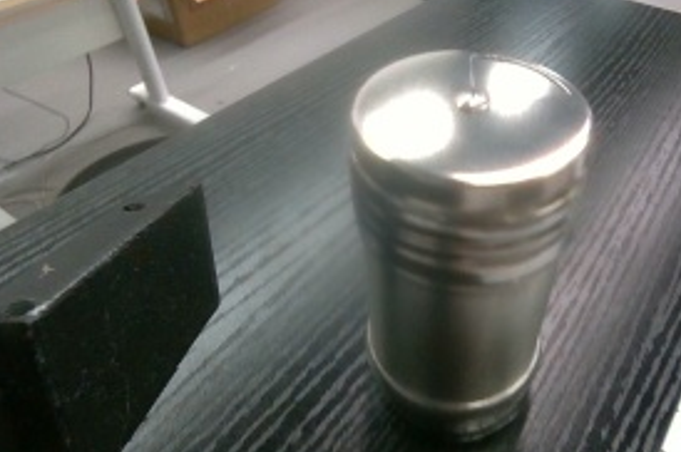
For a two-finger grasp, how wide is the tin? roughly 3.5 cm
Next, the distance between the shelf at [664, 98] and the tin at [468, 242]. roughly 19.4 cm
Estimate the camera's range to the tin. roughly 8.4 cm
